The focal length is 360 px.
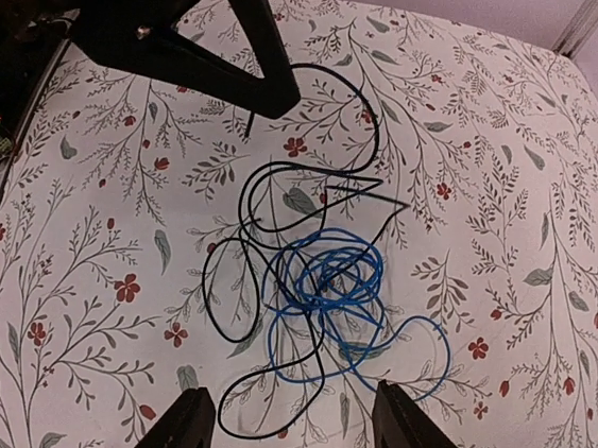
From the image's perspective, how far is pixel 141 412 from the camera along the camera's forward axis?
7.45 inches

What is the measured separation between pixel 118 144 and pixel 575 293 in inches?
16.34

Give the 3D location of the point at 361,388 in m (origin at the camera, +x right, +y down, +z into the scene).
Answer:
(0.040, 0.104, 0.213)

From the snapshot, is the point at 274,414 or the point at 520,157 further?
the point at 520,157

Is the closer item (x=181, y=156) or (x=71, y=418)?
(x=71, y=418)

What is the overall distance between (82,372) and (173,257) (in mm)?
101

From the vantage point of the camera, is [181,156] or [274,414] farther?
[181,156]

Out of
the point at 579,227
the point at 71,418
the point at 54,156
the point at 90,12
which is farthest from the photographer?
the point at 579,227

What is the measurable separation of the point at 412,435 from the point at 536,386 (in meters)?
0.238

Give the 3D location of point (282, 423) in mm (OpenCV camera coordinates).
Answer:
(-10, 122, 199)

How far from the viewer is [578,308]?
25.2cm

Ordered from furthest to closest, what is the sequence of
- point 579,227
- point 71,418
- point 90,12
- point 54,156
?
point 579,227 > point 54,156 > point 71,418 > point 90,12

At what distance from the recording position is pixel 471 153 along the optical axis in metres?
0.302

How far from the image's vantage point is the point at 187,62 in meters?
0.112

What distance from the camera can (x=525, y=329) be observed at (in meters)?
0.240

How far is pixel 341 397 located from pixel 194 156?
201mm

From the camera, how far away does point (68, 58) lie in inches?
11.77

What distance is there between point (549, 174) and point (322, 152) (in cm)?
24.1

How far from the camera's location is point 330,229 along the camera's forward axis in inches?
10.03

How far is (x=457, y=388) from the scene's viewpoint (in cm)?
21.8

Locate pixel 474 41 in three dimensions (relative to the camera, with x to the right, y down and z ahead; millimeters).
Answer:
(224, -229, 383)

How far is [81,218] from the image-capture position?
0.770 ft

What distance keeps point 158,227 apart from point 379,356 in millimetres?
173
